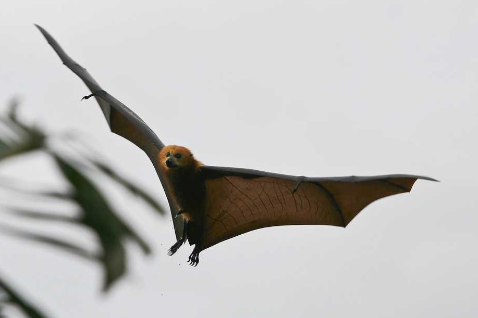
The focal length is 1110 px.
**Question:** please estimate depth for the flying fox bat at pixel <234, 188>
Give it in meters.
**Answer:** 1.88 metres

